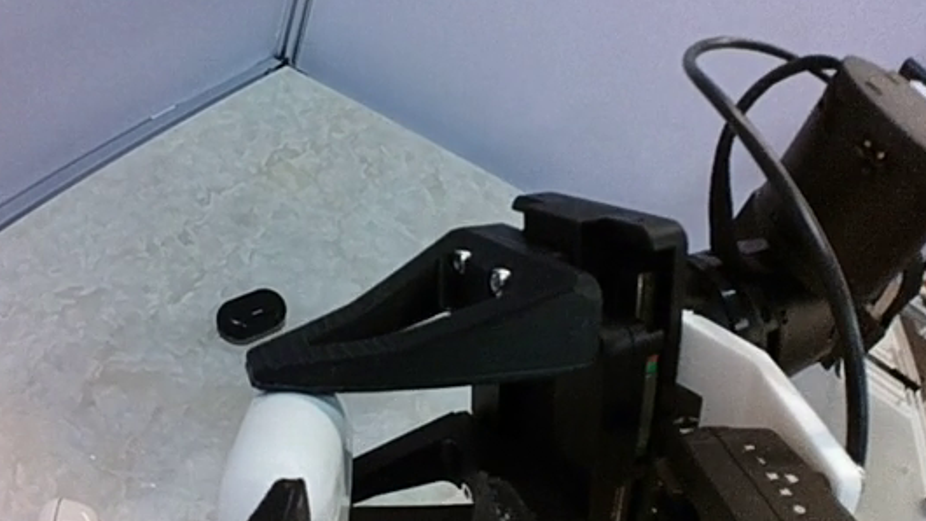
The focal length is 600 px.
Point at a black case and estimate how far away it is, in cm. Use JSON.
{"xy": [252, 312], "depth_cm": 50.8}
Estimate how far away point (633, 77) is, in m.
0.74
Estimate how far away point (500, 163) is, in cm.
89.1
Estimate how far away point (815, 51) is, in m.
0.60
